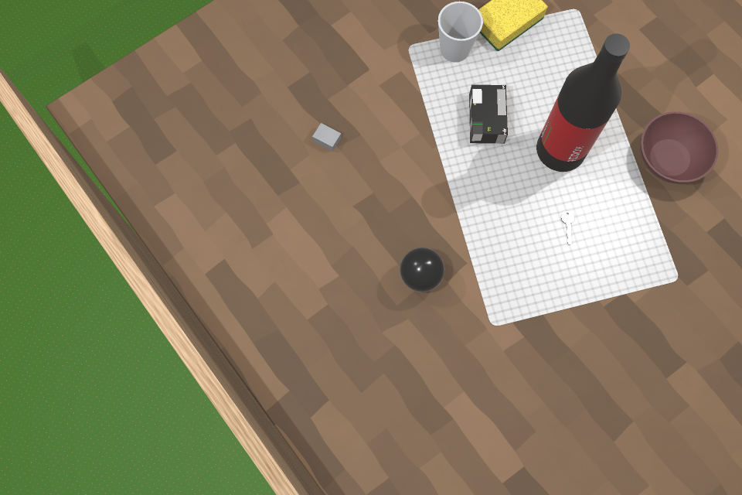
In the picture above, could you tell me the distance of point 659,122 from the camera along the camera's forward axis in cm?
127.7

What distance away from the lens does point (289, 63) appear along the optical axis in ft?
4.38

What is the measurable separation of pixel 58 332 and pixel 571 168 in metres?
1.23

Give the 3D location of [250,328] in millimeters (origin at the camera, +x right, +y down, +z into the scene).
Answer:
(-172, 115, 1210)

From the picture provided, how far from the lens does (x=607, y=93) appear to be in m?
1.08

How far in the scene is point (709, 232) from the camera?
1258 millimetres

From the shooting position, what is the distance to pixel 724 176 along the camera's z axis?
1284 millimetres

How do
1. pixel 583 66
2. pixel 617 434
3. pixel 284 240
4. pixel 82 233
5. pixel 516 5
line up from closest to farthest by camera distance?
1. pixel 583 66
2. pixel 617 434
3. pixel 284 240
4. pixel 516 5
5. pixel 82 233

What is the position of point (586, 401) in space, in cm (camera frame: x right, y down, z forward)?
(29.9, 21.4, 118.2)

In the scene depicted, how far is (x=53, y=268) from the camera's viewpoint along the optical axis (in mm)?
1959

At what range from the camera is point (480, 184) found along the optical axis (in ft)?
4.19

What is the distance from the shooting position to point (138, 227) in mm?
1254

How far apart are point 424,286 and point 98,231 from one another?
0.44m

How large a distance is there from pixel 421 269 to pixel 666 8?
24.17 inches

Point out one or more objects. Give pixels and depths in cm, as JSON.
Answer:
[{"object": "key", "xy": [568, 222], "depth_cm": 125.6}, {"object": "bottle", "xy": [583, 108], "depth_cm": 110.0}]

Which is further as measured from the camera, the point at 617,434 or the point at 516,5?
the point at 516,5

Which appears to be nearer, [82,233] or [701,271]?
[701,271]

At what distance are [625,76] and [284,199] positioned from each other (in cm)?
56.8
